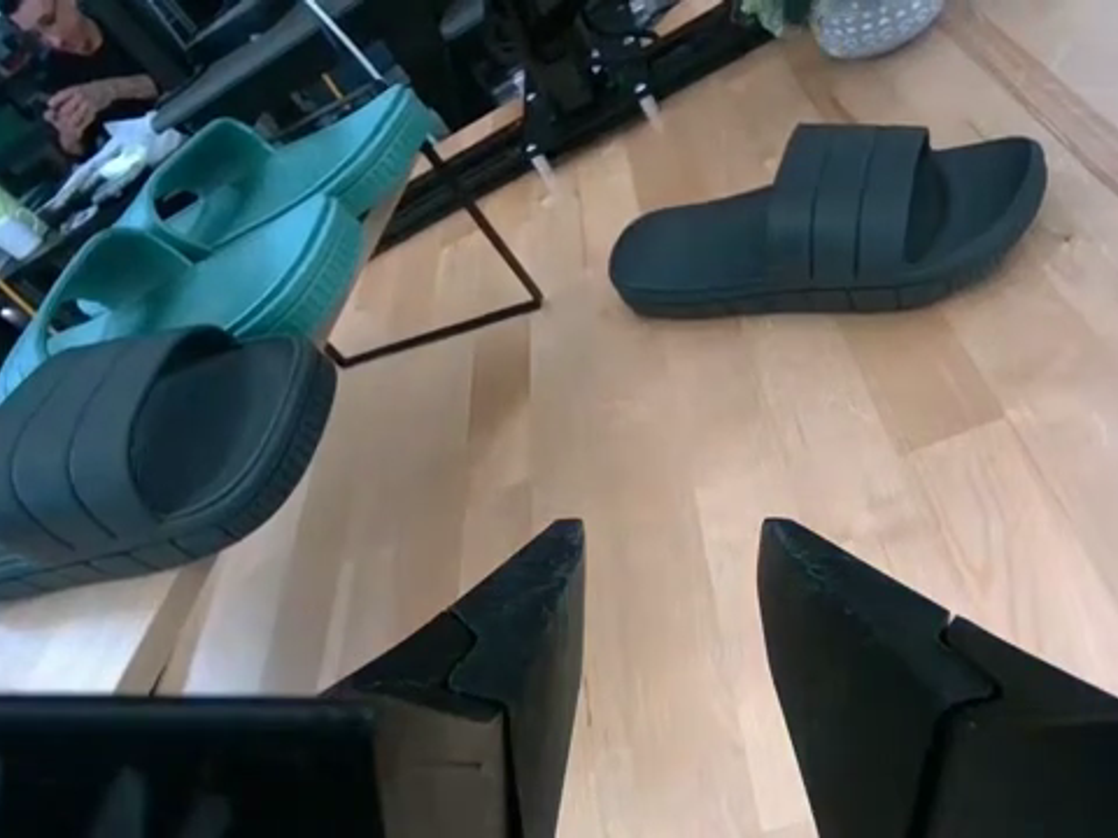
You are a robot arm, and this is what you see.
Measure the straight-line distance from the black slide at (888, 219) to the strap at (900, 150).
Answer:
roughly 4.2 centimetres
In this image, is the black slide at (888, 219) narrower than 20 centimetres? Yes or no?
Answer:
yes
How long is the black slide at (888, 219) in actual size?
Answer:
roughly 22.6 centimetres
